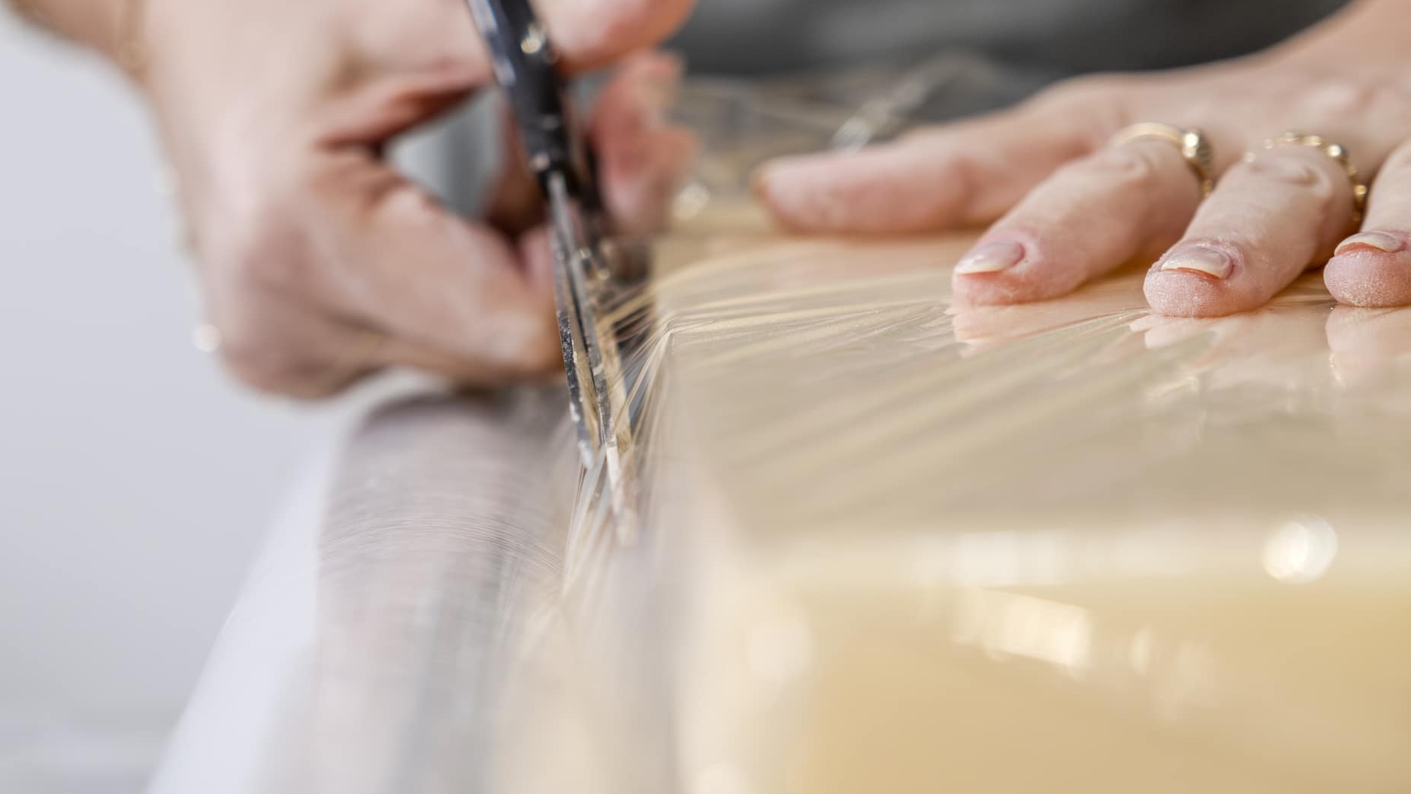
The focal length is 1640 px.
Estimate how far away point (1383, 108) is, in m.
0.368
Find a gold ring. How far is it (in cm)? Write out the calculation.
Position in the image: (1331, 154)
Edges: (1279, 135), (1366, 188)
Size in pixels = √((1366 − 1279)² + (188 − 135)²) = 102 px
Physical size ≈ 2.1 cm
Distance from the camera = focal length × physical size ÷ size in pixels = 1640 × 2.1 ÷ 102 = 33.8 cm
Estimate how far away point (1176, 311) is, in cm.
28.6
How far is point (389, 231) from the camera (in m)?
0.389
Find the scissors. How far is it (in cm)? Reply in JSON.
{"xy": [557, 189], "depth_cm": 37.6}
